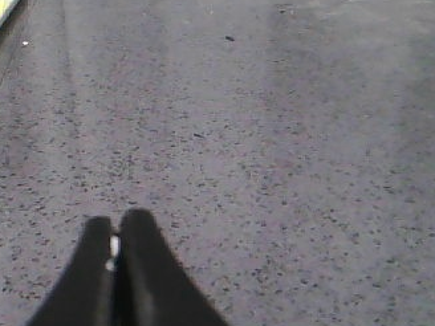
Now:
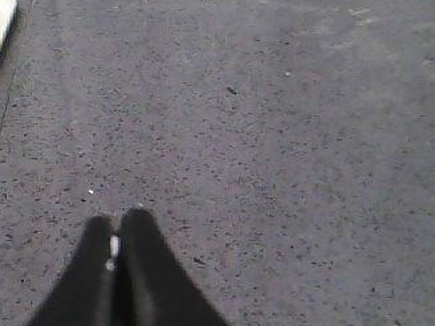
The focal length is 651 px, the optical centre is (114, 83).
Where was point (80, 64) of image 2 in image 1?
[85, 23]
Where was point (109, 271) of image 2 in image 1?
on the gripper
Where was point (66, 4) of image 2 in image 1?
out of view
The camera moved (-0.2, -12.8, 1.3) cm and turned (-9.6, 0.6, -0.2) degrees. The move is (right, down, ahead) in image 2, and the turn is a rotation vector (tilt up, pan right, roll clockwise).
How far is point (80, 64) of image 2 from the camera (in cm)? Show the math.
Match in image 1: (85, 23)
Lens distortion: small
With the camera's turn undone = (85, 23) rotated by (9.6, -0.6, 0.2) degrees = (78, -90)
Disparity in y = -90 - 64 = -154 px
Pixels from centre = -90 - 83 = -173 px
Depth = (focal length × move down - pixels from centre × move ahead) / disparity = (651 × (-12.8) - (-173) × 1.3) / (-154) = (-8332.8 - (-224.9)) / (-154) = -8107.9 / (-154) = 52.6 cm
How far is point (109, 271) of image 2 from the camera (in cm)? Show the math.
Match in image 1: it moves with the camera, so can't triangulate
Estimated depth ≈ 9.1 cm
